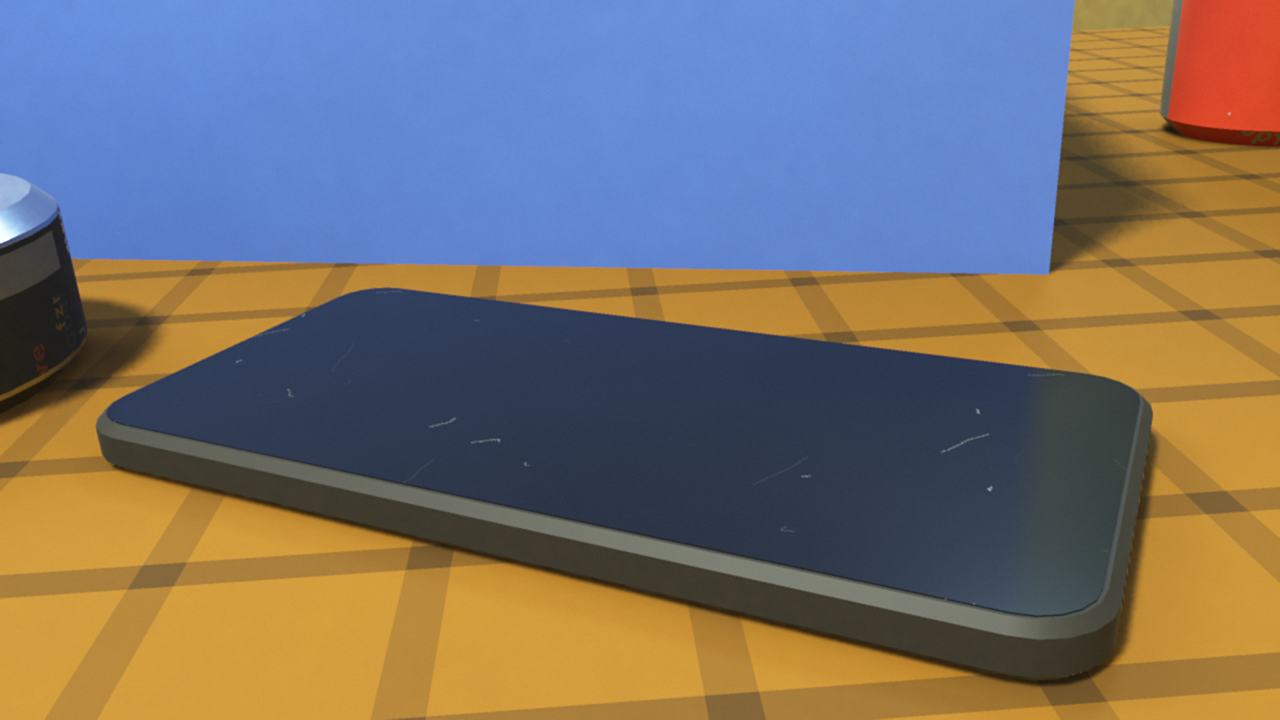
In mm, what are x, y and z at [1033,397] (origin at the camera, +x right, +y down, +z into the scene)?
(61, 6, 177)

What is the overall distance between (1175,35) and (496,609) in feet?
1.125

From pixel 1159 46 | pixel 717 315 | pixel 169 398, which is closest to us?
pixel 169 398

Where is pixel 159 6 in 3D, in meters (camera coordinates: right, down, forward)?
(-0.116, -0.085, 0.276)

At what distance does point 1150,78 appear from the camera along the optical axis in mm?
515

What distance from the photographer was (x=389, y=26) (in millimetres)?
267

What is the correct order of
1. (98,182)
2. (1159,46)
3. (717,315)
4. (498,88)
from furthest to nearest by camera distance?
(1159,46)
(98,182)
(498,88)
(717,315)

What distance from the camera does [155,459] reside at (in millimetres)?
179

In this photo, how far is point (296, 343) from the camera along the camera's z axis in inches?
8.42

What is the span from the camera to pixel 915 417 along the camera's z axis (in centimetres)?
17.2

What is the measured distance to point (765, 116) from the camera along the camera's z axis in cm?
25.8

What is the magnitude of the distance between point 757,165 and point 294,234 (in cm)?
11.9

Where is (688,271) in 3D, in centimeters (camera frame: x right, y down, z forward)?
(1.2, -2.1, 27.3)

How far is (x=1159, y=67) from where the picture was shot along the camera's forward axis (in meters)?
0.544

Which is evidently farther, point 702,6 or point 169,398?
point 702,6

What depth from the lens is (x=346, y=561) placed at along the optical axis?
0.156 meters

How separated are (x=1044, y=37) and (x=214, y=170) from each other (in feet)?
0.656

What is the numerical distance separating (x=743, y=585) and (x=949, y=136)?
0.490 feet

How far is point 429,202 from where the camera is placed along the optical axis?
282mm

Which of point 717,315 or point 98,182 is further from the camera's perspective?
point 98,182

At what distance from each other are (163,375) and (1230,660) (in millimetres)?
189

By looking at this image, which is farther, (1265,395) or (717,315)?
(717,315)

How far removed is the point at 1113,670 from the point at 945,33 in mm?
157
